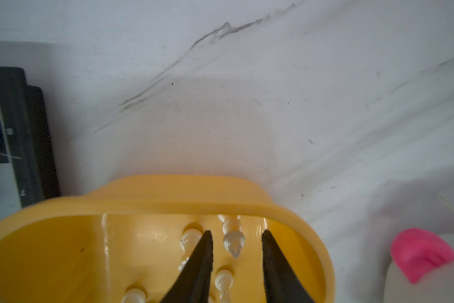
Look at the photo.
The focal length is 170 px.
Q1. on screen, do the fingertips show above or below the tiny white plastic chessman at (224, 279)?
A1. above

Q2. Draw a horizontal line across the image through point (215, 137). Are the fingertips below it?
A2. yes

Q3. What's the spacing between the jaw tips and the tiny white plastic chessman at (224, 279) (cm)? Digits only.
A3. 7.4

